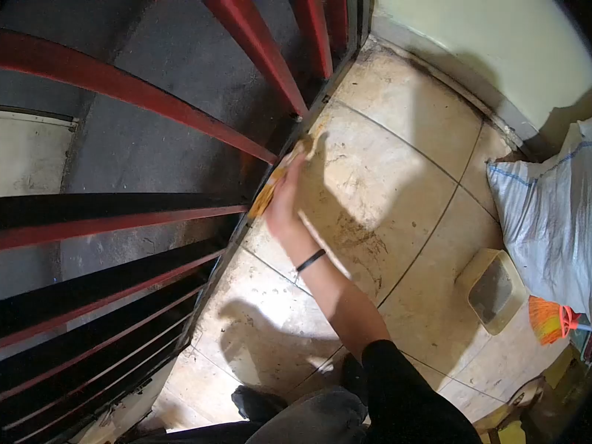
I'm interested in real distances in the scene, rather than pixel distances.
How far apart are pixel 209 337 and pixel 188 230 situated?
33.6 cm

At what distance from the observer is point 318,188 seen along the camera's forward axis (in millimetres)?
477

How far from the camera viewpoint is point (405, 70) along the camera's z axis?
0.40m

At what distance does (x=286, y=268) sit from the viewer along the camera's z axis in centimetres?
50.7

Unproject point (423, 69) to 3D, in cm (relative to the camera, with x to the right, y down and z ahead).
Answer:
(31.1, -35.7, 38.8)

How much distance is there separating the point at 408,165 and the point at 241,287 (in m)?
0.48

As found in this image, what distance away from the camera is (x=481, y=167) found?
39.0 centimetres

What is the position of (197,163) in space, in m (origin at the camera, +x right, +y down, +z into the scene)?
(-0.308, -0.182, 0.648)

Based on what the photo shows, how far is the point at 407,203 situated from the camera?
0.44m

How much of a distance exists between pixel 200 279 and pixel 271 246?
0.17 metres

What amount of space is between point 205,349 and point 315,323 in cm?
36.4

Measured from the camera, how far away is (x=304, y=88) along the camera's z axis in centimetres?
34.8

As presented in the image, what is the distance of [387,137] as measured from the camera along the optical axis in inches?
17.16

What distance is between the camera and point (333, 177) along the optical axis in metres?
0.47

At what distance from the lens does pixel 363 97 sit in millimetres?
434

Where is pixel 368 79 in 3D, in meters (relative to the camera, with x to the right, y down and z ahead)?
(0.173, -0.324, 0.427)
